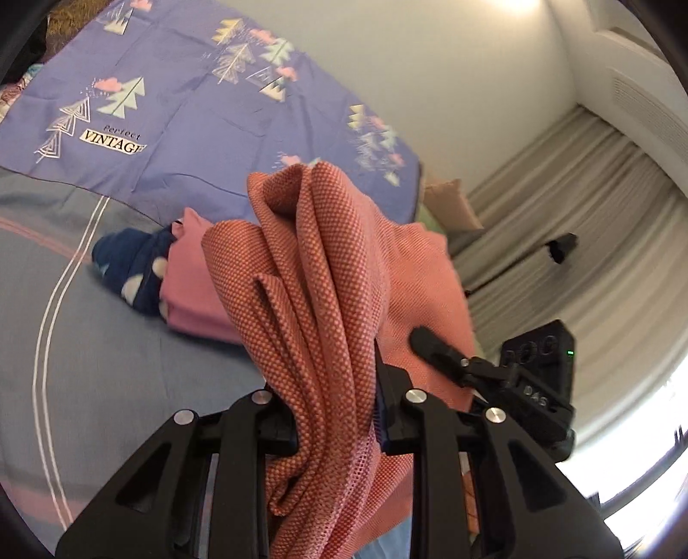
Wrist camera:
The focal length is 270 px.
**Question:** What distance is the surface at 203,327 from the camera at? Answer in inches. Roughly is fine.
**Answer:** It's about 12 inches away.

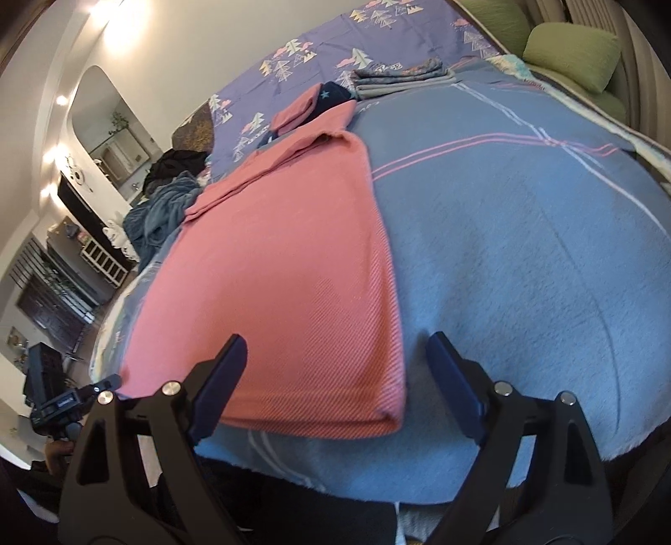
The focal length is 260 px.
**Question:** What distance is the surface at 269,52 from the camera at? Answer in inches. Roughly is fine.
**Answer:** It's about 43 inches away.

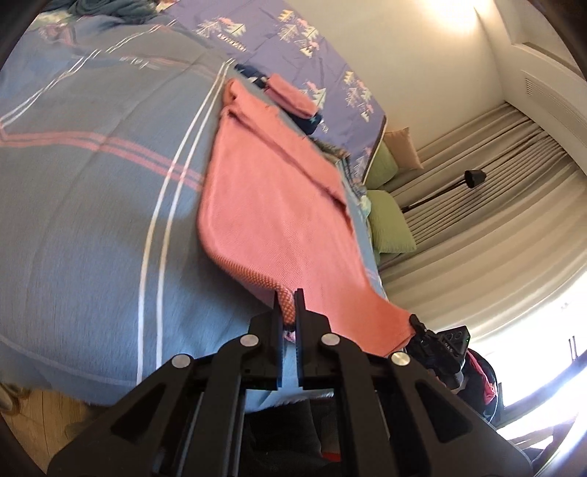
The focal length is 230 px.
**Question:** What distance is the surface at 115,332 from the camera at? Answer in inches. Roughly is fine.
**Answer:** It's about 4 inches away.

